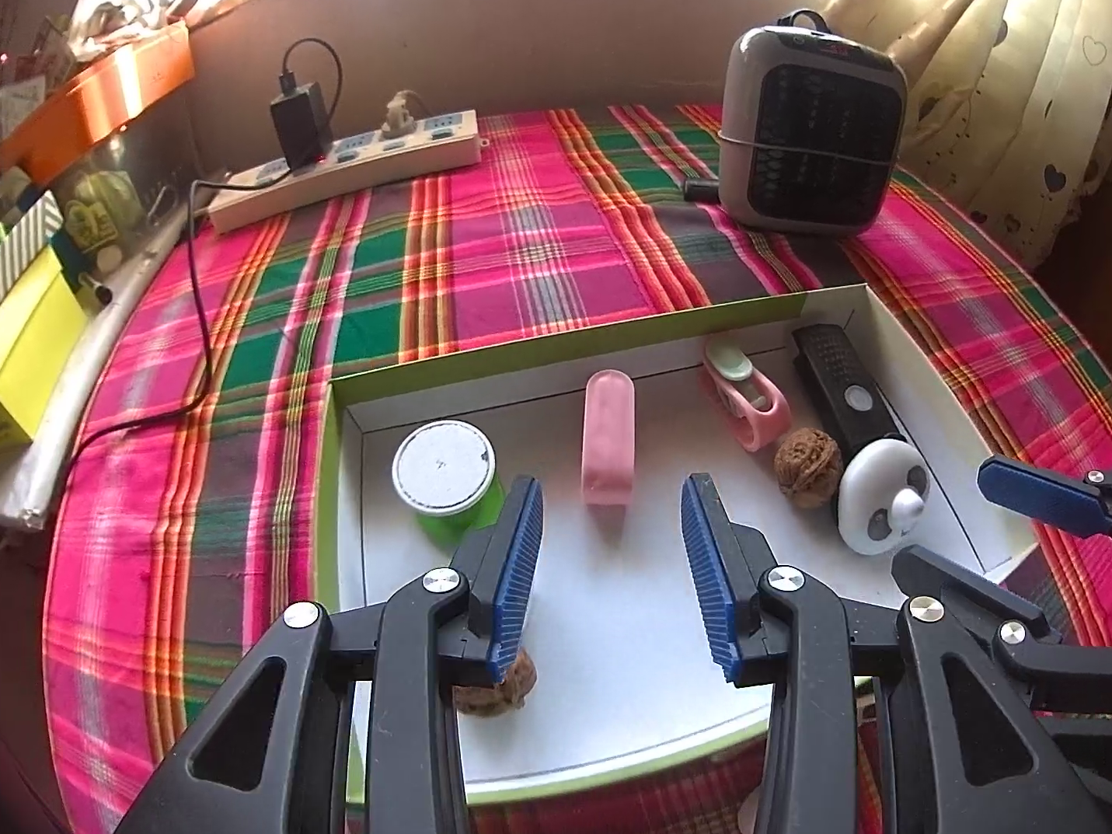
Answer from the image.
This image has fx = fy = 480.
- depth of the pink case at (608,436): 16.1 cm.
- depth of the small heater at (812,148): 24.1 cm.
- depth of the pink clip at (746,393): 18.2 cm.
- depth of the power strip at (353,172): 32.0 cm.
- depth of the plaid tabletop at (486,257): 26.6 cm.
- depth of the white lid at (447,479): 13.8 cm.
